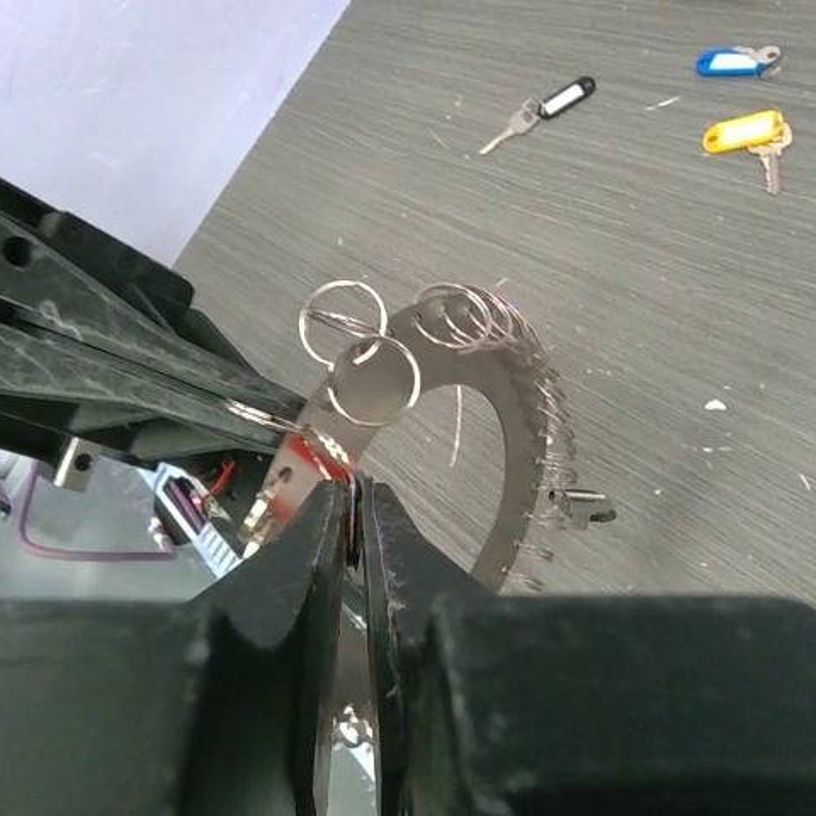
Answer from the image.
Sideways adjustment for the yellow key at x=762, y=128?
Looks like 266mm to the right.
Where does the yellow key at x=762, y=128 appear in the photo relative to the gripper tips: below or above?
In the photo, the yellow key at x=762, y=128 is above the gripper tips.
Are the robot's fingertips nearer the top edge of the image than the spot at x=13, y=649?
Yes.
